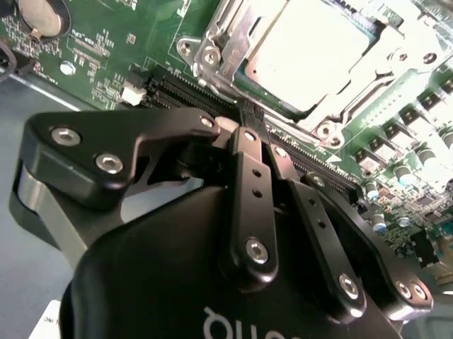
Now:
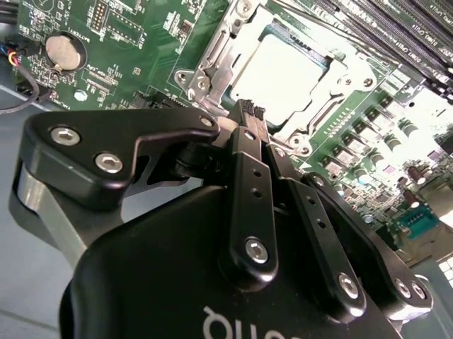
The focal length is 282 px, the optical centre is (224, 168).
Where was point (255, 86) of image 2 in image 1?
[278, 61]
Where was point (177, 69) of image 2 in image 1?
[180, 37]
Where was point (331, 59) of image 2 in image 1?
[383, 26]
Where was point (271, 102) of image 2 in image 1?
[296, 83]
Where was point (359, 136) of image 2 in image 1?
[406, 128]
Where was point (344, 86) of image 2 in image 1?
[396, 63]
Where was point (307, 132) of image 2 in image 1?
[340, 120]
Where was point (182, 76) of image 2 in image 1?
[186, 46]
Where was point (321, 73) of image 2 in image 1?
[367, 45]
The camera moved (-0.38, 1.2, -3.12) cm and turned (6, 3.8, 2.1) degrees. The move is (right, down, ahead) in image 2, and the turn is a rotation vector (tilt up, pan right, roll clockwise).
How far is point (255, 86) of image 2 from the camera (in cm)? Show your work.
In image 1: (278, 61)
Lens distortion: small
Corrected for the turn = (278, 61) rotated by (-6, -3.8, -2.1) degrees = (254, 93)
Disparity in y = 93 − 86 = 7 px, too small to triangulate
Estimated depth ≈ 16.4 cm
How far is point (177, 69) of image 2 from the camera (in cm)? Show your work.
In image 1: (180, 37)
Lens distortion: small
Corrected for the turn = (180, 37) rotated by (-6, -3.8, -2.1) degrees = (159, 72)
Disparity in x = 159 − 177 = -18 px
Pixels from centre = 159 − 224 = -65 px
Depth = (focal length × move right − pixels from centre × move ahead) ÷ disparity = (282 × (-0.38) − (-65) × (-3.12)) ÷ (-18) = (-107.16 − 202.8) ÷ (-18) = -309.96 ÷ (-18) = 17.2 cm
